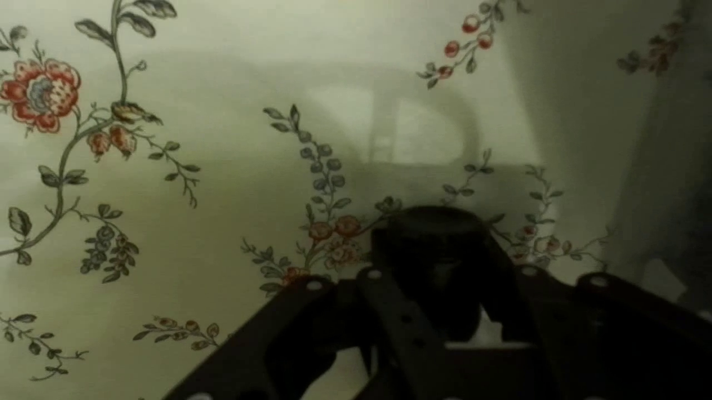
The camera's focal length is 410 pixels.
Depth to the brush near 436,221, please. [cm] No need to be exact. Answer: 15
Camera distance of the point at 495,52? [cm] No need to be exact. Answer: 14
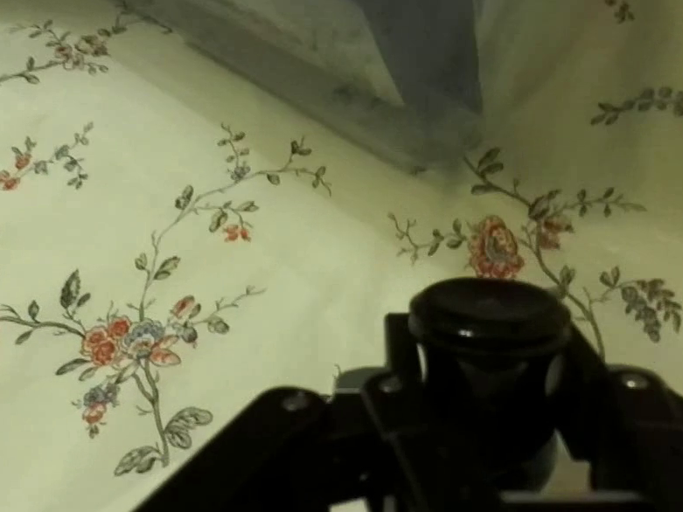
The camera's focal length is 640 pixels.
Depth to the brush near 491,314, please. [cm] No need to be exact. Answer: 14
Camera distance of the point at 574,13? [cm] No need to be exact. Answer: 28
